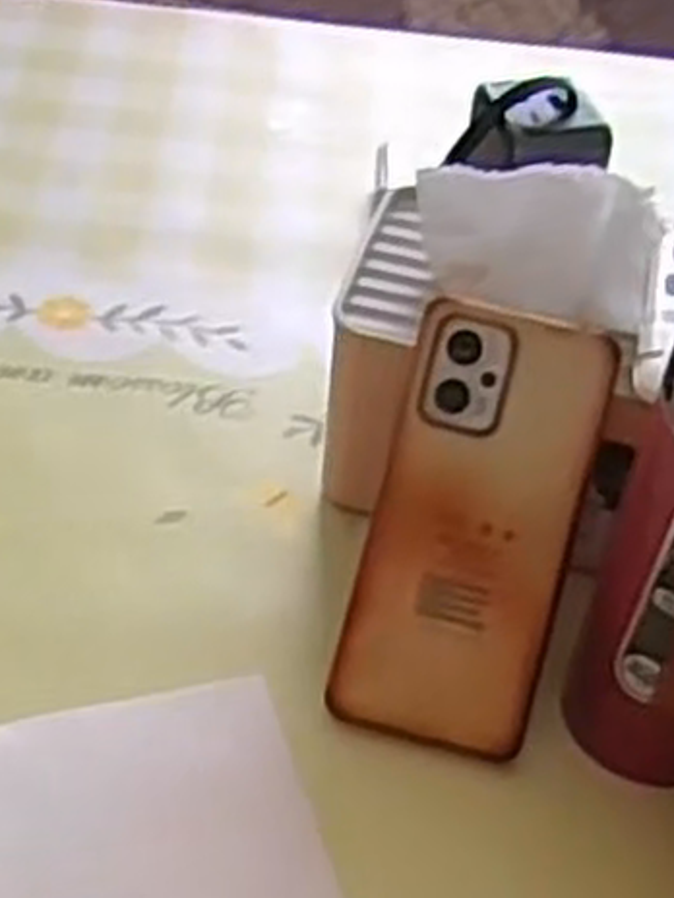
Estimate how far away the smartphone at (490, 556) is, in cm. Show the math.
Edge pixels: (525, 315), (413, 739)
Actual size across the line of sight ≈ 16.5 cm
Apparent size = √((525 - 413)² + (739 - 315)²) = 439 px
Focal length ≈ 1510 px
Depth = focal length · actual size / apparent size = 1510 · 16.5 / 439 = 56.8 cm
